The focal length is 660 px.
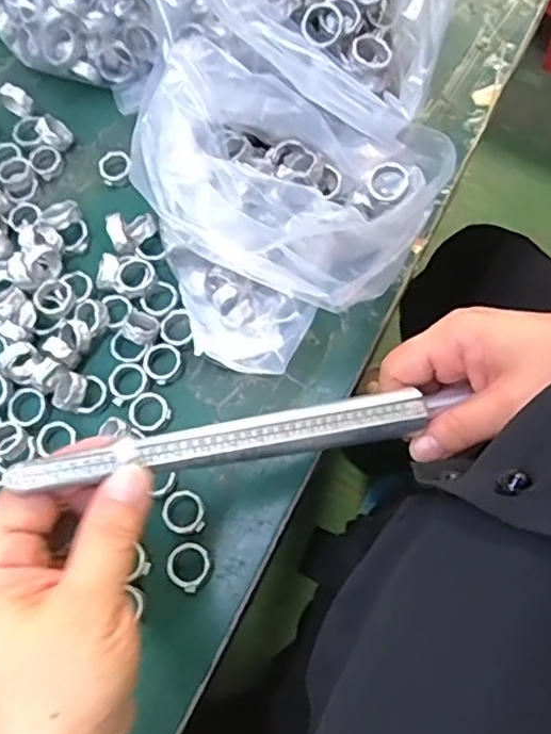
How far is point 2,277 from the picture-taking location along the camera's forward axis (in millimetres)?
366

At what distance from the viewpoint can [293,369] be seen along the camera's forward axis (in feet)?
1.163

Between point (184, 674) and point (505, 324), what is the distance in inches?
8.79

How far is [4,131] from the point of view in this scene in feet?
1.386

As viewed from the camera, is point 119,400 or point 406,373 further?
point 119,400

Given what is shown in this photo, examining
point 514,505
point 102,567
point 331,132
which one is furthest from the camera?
point 331,132

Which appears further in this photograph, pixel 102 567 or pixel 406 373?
pixel 406 373

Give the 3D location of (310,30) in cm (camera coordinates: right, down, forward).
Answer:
(1.9, -18.1, 35.4)

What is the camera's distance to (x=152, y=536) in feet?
1.085

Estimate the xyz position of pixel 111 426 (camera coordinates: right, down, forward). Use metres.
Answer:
(-0.085, 0.031, 0.339)

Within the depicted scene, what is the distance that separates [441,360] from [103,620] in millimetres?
183

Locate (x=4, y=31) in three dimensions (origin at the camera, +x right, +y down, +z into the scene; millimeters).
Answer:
(-173, -214, 423)

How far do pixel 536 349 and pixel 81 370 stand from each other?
0.235 meters

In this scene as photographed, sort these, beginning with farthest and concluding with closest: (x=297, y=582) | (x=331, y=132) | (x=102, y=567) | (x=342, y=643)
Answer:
(x=297, y=582), (x=331, y=132), (x=342, y=643), (x=102, y=567)

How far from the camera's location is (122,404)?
13.87 inches

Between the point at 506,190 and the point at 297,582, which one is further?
the point at 506,190

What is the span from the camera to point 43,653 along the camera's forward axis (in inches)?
8.59

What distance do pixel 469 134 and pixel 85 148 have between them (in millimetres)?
237

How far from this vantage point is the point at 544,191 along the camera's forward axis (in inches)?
46.69

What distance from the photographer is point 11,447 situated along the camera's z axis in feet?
1.122

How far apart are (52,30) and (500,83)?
274 millimetres

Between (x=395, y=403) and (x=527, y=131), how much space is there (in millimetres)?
1117

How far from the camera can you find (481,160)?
1195 mm
